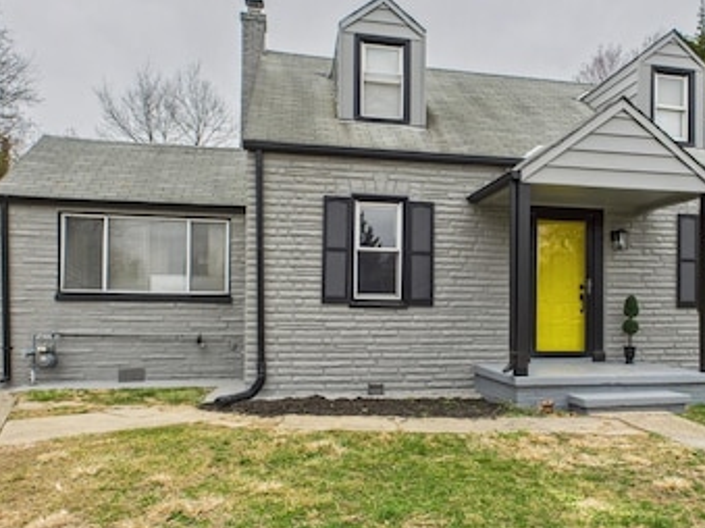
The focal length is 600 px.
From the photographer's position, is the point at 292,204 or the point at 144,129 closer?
the point at 292,204

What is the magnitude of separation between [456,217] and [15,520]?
20.5 ft

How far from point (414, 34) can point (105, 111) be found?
22.4 meters

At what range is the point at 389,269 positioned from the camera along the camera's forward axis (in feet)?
28.2

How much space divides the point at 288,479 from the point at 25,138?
2144 cm

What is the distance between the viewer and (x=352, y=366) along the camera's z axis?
8490mm

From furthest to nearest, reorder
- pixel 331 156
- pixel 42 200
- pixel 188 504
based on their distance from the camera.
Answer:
pixel 42 200 > pixel 331 156 > pixel 188 504

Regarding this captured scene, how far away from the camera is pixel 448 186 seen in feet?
28.1

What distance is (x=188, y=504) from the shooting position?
4.25 metres

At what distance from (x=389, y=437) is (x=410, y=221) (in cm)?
336

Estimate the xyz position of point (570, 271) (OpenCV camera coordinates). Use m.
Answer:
(3.40, 0.08, 9.02)

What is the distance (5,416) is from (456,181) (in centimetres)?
646

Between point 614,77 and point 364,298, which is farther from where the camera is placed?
point 614,77

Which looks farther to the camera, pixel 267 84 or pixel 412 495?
pixel 267 84

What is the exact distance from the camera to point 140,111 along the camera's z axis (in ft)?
89.5

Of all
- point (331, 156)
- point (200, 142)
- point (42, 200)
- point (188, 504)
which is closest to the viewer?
point (188, 504)

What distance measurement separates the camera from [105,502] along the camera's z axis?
14.3 ft

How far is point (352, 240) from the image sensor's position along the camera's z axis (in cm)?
841

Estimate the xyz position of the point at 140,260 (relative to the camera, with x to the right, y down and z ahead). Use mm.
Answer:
(-3569, -111, 10505)

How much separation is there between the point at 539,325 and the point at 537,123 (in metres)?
3.36

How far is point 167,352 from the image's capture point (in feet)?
34.3

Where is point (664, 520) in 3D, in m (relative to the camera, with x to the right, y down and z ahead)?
(2.01, 1.63, 3.84)

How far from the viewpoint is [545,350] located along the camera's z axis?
904 centimetres
